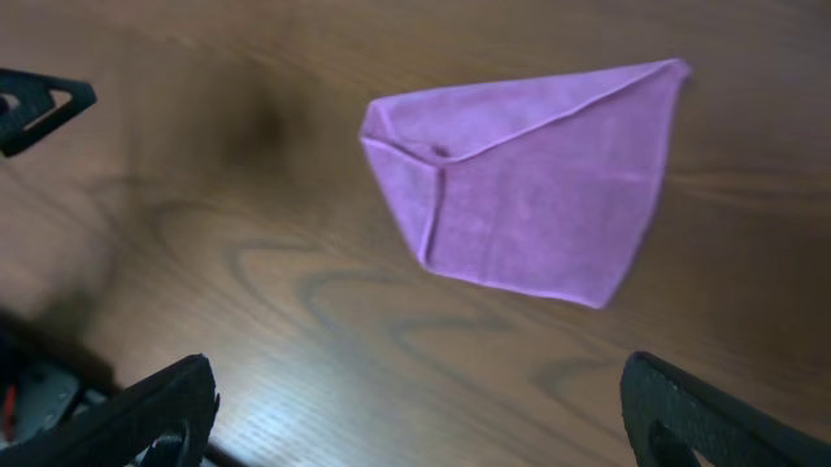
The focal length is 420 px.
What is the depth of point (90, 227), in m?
0.47
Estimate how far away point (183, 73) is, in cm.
53.1
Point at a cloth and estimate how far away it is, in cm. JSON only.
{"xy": [517, 162], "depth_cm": 42.3}
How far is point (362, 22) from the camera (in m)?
0.52
